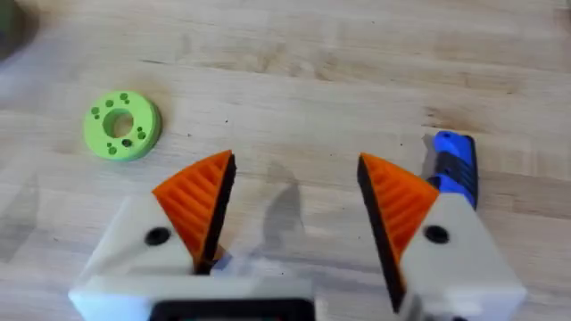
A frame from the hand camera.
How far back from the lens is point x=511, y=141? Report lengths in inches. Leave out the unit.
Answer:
16.3
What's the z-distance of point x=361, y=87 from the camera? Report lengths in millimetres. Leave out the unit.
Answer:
433
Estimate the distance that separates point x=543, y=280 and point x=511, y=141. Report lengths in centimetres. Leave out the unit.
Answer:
16.7
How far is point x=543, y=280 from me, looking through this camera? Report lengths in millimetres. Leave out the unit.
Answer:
375
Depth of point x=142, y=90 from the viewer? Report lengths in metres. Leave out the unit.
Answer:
0.432
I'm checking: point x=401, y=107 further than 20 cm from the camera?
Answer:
yes
